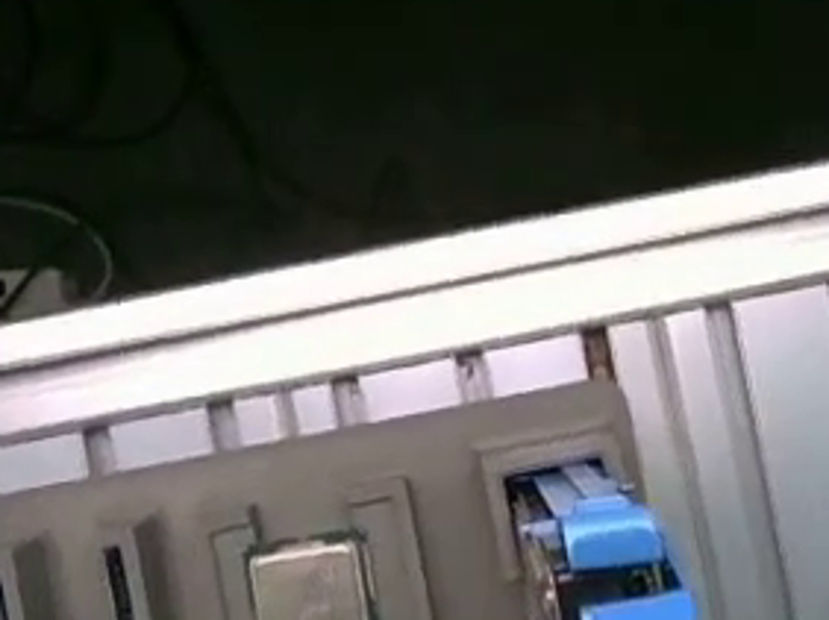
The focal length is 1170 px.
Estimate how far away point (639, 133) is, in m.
1.198
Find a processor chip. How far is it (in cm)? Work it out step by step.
Location: (310, 586)
Edge pixels: (253, 610), (369, 592)
Apparent size = sqrt((369 - 253)**2 + (610 - 592)**2) = 117 px
Real size ~ 3.5 cm
Distance = focal length * real size / apparent size = 1170 * 3.5 / 117 = 35.0 cm
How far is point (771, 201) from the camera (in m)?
0.366
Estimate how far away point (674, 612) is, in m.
0.206
